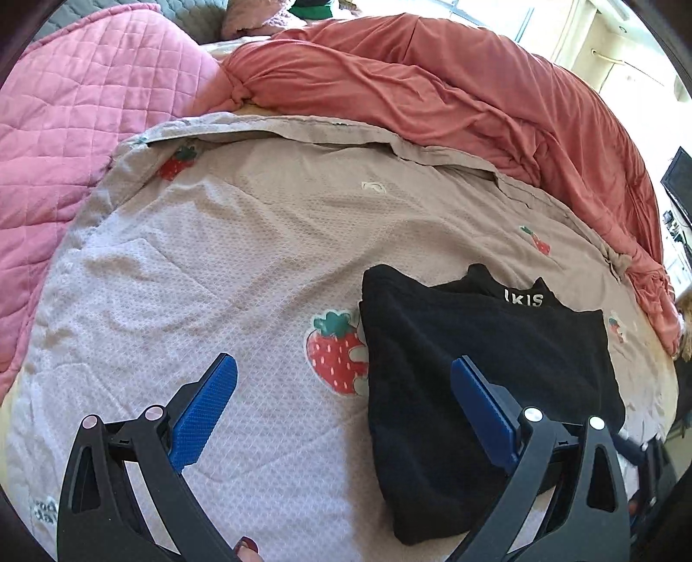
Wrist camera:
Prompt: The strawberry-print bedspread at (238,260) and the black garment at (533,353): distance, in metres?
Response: 0.30 m

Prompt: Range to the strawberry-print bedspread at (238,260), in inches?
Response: Roughly 9 in.

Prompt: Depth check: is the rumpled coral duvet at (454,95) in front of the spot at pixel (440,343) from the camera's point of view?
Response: No.

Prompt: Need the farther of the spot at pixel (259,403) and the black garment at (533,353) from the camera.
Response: The black garment at (533,353) is the farther one.

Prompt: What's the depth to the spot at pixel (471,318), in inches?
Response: Maybe 9 in.

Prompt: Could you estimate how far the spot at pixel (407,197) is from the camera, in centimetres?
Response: Depth: 33 cm.

